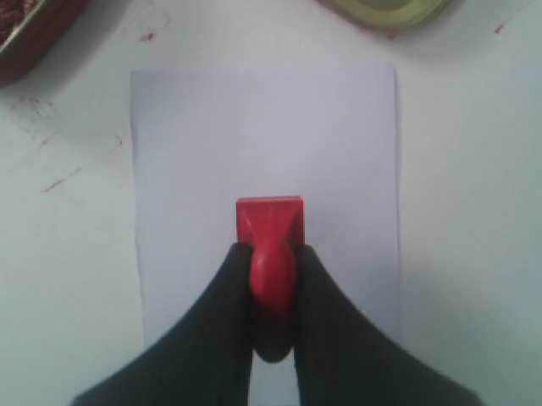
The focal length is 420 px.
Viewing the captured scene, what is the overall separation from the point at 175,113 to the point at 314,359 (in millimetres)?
127

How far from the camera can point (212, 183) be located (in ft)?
0.577

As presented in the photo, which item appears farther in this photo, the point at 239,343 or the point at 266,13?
the point at 266,13

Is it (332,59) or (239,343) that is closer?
(239,343)

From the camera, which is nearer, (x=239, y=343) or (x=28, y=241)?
(x=239, y=343)

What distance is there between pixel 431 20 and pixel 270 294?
0.140 m

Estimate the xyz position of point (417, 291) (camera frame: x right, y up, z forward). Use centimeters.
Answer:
(6.2, -4.5, 17.6)

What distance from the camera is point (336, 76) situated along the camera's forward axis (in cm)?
17.6

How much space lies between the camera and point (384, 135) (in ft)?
0.578

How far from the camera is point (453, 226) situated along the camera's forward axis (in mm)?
176

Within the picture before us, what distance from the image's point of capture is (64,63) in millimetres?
176

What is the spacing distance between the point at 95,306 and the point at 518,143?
19.0cm

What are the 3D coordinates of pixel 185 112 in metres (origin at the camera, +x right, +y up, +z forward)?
(-0.036, 0.030, 0.176)

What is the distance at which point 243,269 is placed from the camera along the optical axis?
4.04 inches

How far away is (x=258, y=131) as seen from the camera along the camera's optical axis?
0.176 meters

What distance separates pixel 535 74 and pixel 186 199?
0.156 meters

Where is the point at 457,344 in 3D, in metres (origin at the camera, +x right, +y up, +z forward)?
(0.078, -0.067, 0.176)

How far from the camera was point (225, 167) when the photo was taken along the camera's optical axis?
176 mm

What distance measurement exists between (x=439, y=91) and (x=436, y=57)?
14 mm

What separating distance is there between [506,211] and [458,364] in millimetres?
67

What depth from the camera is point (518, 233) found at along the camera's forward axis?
0.176m
